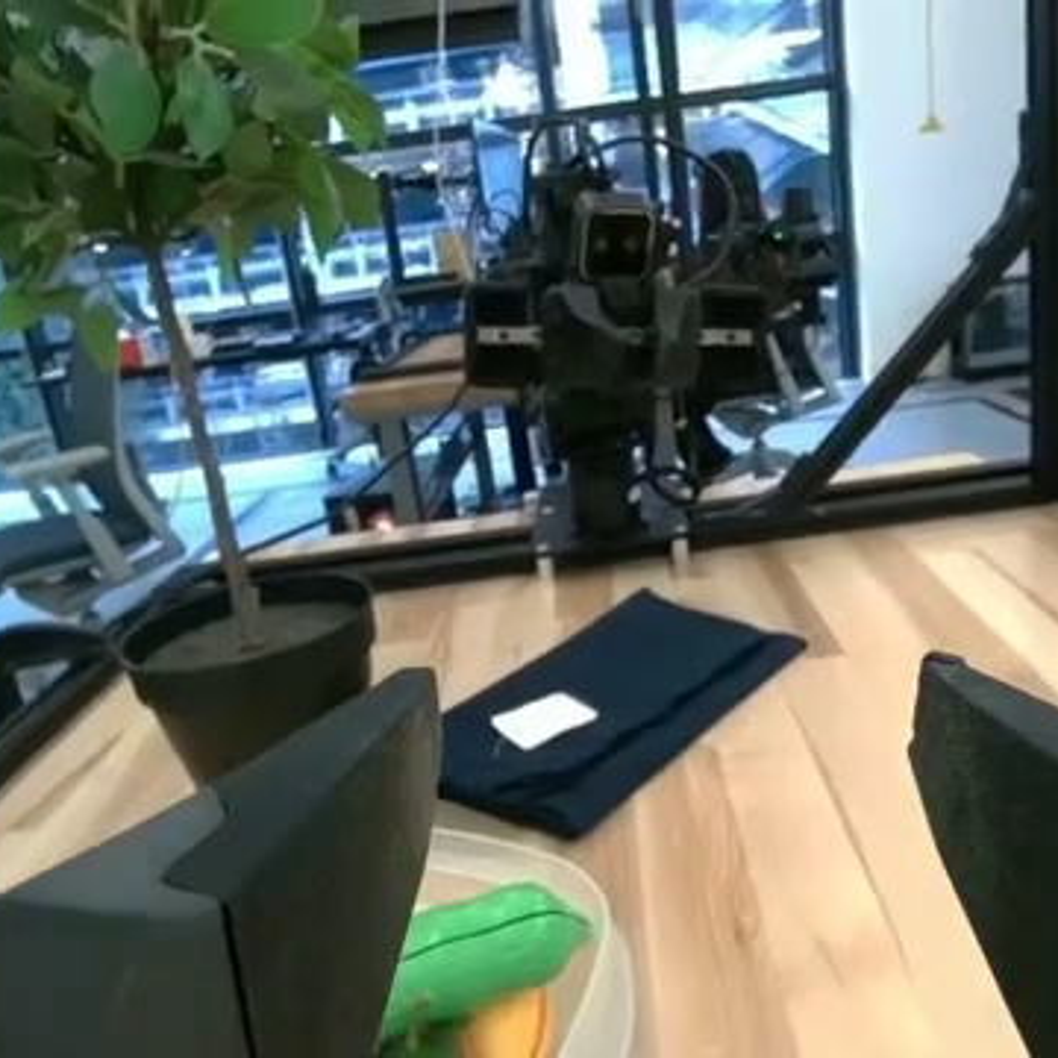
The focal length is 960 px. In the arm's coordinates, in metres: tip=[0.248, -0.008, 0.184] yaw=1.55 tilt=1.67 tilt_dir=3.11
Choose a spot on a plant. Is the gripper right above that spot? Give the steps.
Plant: pixel (83, 121)
Where the gripper would land: below the image
Error right in the image ≈ -0.182 m
Error up in the image ≈ 0.279 m
Image right, in the arm's axes = (cos(yaw), sin(yaw)) = (cos(1.55), sin(1.55)) = (0.021, 1.000)
Image up, in the arm's axes = (-sin(yaw), cos(yaw)) = (-1.000, 0.021)
Move = error right × image right + error up × image up = -0.182 × (0.021, 1.000) + 0.279 × (-1.000, 0.021) = (-0.283, -0.176) m
Goal = tip + move = (0.248, -0.008) + (-0.283, -0.176) = (-0.035, -0.184) m
Distance to move = √((-0.283)² + (-0.176)²) = 0.333 m
Lined up (within 0.02 m)? 0.333 ≥ 0.02, so no
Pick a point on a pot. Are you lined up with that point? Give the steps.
Pot: pixel (233, 695)
Where the gripper would land: below the image
Error right in the image ≈ -0.176 m
Error up in the image ≈ 0.285 m
Image right, in the arm's axes = (cos(yaw), sin(yaw)) = (cos(1.55), sin(1.55)) = (0.021, 1.000)
Image up, in the arm's axes = (-sin(yaw), cos(yaw)) = (-1.000, 0.021)
Move = error right × image right + error up × image up = -0.176 × (0.021, 1.000) + 0.285 × (-1.000, 0.021) = (-0.289, -0.170) m
Goal = tip + move = (0.248, -0.008) + (-0.289, -0.170) = (-0.041, -0.178) m
Distance to move = √((-0.289)² + (-0.170)²) = 0.335 m
Lined up (within 0.02 m)? 0.335 ≥ 0.02, so no
